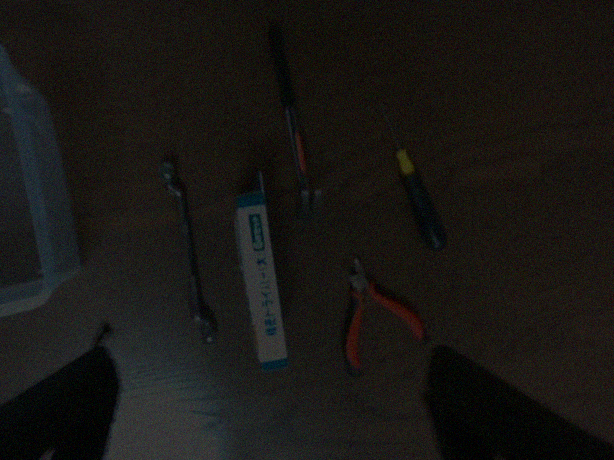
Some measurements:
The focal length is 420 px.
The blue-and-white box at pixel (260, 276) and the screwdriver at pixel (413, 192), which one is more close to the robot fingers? The blue-and-white box
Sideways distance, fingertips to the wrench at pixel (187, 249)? 7.5cm left
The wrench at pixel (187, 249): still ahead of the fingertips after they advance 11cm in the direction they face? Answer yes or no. Yes
